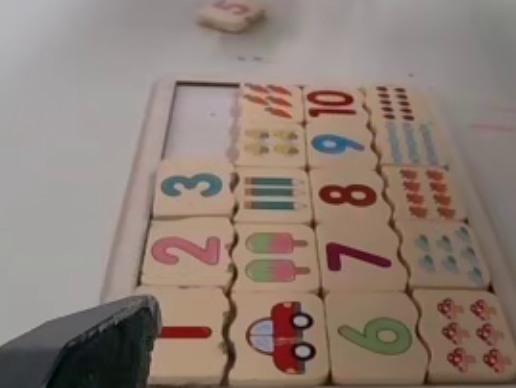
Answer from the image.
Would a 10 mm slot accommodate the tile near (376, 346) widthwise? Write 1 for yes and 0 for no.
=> 0
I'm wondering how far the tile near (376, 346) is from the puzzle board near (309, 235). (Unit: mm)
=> 56 mm
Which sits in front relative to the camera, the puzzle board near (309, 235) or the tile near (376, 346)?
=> the tile
